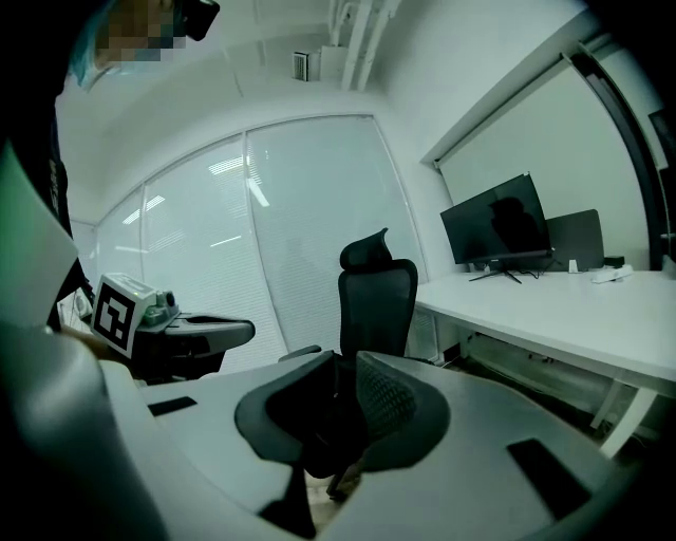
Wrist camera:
Would you say the spot at (467, 285) sits under 0.4 m away from the camera? Answer: Nope
Would you say the chair at pixel (375, 296) sits under 0.3 m away from the camera? Answer: Nope
Would you say the spot at (417, 209) sits under 3 m away from the camera? Answer: Yep
Would you say the spot at (413, 220) sits under 3 m away from the camera? Answer: Yep
Would you say the spot at (475, 240) sits under 0.45 m away from the camera? Answer: Nope
